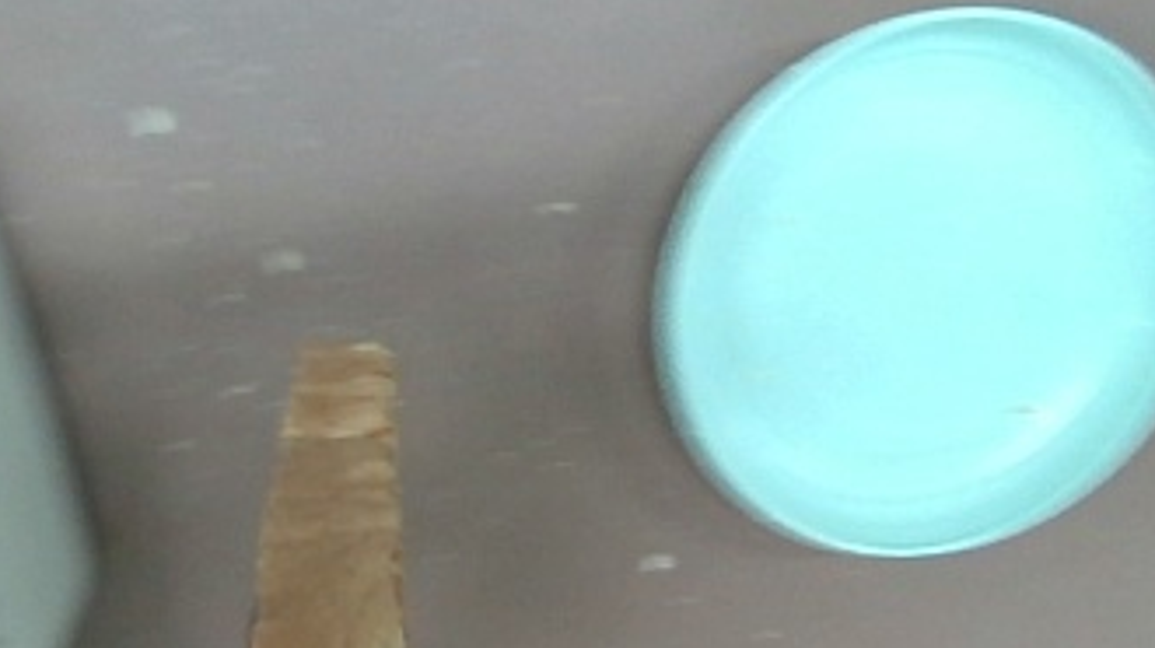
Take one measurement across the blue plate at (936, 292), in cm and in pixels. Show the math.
Actual size: about 19.8 cm
Edge pixels: (936, 12), (936, 551)
Apparent size = 551 - 12 = 539 px
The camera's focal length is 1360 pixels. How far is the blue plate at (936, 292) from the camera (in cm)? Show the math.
Depth = focal length * actual size / apparent size = 1360 * 19.8 / 539 = 50.0 cm
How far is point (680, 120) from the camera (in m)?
0.482
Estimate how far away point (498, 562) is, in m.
0.538
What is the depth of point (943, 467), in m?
0.521
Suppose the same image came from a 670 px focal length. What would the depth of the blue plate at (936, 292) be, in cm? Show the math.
Depth = focal length * actual size / apparent size = 670 * 19.8 / 539 = 24.6 cm
